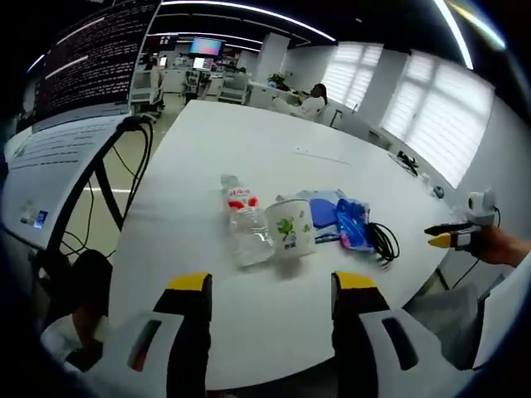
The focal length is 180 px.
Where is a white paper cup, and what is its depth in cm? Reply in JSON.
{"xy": [290, 223], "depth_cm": 24.5}
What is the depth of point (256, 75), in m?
4.650
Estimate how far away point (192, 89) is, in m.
3.149
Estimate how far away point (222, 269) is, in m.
0.228
